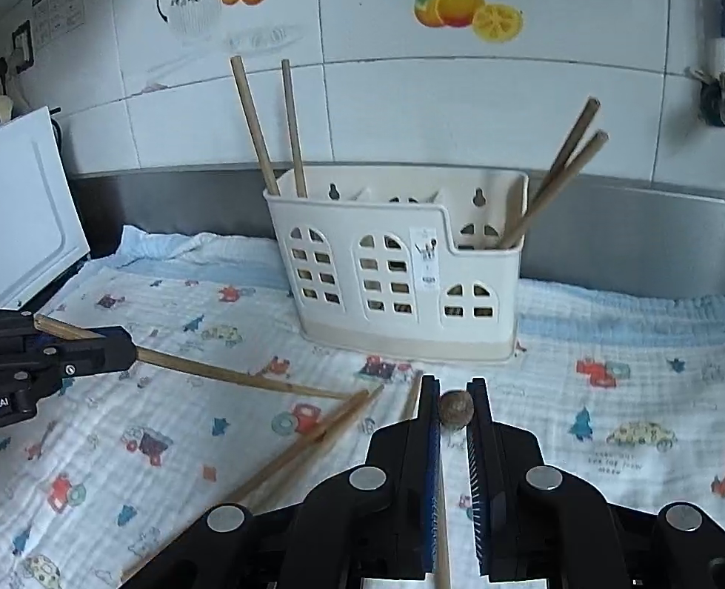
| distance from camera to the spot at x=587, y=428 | 11.2 in |
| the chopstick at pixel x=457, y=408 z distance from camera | 4.8 in |
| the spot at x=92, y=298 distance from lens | 20.9 in |
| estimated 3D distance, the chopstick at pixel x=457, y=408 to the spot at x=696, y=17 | 15.6 in |
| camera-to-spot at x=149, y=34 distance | 18.7 in |
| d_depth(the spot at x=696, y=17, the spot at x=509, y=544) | 7.5 in |
